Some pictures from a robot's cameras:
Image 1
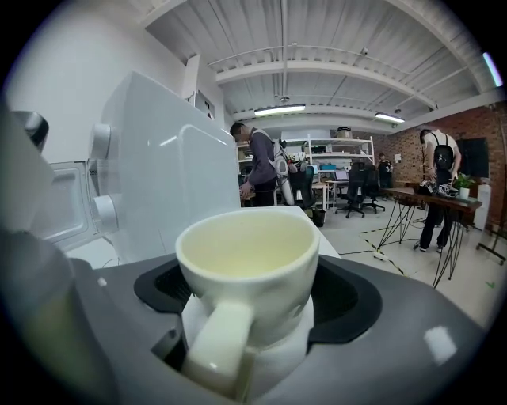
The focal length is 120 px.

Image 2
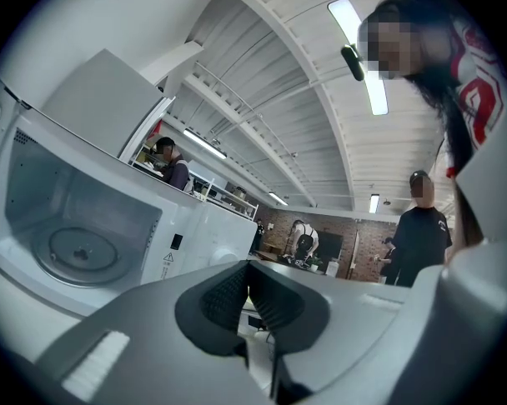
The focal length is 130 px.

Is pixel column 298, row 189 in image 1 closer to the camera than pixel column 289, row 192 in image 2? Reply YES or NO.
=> YES.
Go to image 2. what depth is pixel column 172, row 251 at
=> 14 cm.
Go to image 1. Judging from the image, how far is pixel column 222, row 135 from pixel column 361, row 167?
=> 258 cm.
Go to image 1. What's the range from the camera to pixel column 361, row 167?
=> 174 cm.
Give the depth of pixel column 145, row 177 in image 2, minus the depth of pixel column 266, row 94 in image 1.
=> -202 cm.
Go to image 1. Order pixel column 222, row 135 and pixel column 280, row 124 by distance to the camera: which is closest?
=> Pixel column 222, row 135.
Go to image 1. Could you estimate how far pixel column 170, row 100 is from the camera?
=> 11 cm.
